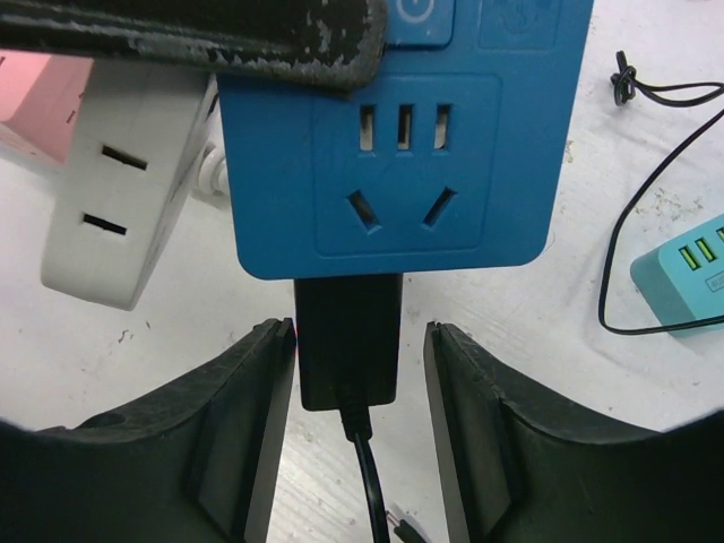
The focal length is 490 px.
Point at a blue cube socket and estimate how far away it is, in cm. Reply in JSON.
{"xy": [393, 178], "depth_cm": 8.3}
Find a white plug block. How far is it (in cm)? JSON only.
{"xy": [129, 174], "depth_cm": 7.9}
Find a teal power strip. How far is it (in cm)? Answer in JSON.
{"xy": [715, 268], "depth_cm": 24.0}
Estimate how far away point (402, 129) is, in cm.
8.1
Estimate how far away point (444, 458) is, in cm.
12.2
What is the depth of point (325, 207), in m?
0.085
